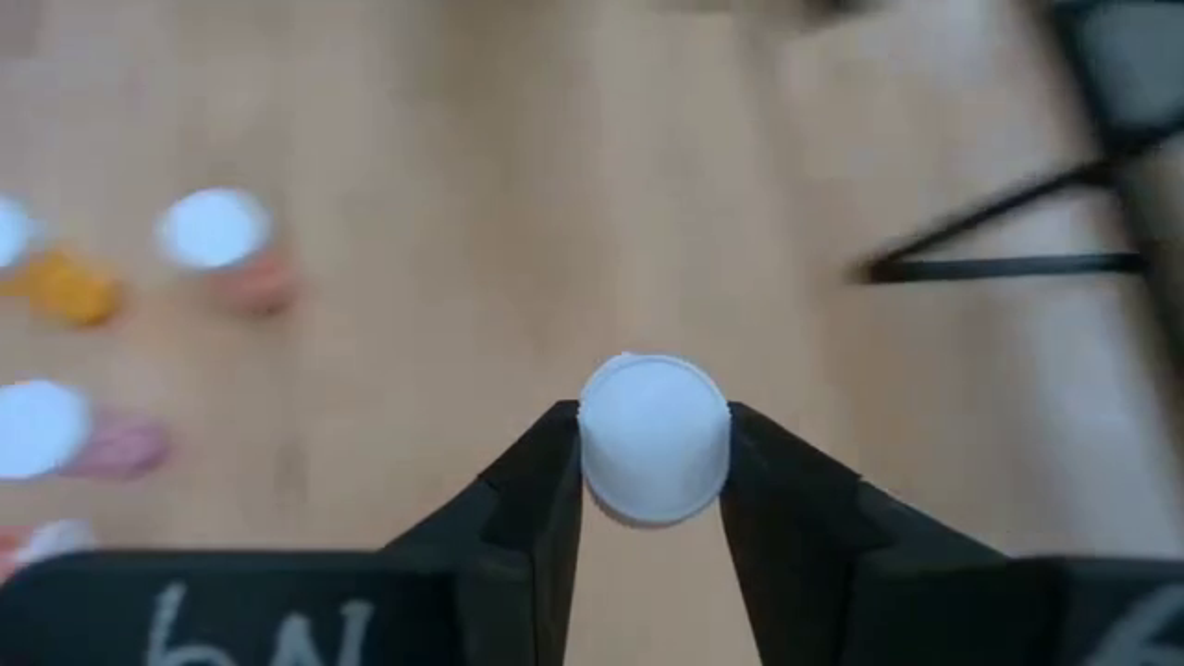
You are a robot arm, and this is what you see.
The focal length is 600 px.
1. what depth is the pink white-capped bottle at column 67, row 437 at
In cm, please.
~16.2 cm
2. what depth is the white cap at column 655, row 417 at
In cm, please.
~9.5 cm
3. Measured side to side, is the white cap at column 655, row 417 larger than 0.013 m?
yep
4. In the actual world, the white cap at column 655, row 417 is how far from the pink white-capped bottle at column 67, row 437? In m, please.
~0.168 m
